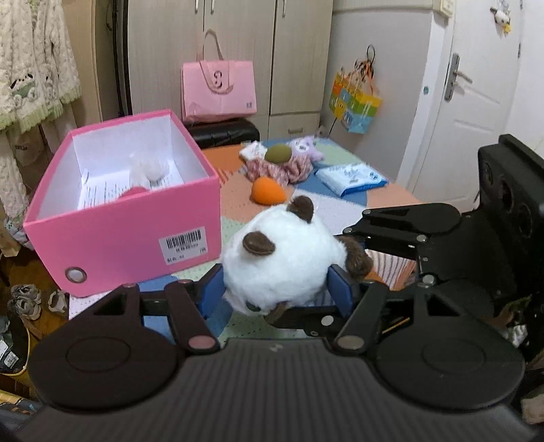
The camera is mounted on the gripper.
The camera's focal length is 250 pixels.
1. How far are point (413, 192) and the floral scrunchie seen at (289, 170) from each other? Don't guess: give "missing" if it isn't shown.
Somewhere around 93.8 cm.
2. Find the tissue pack. Give the pixel, then the depth in centimetres. Don't guess: give "missing" if it isn't shown.
(350, 177), 44.5 cm
3. distance camera point (438, 116)
Around 87.0 cm.
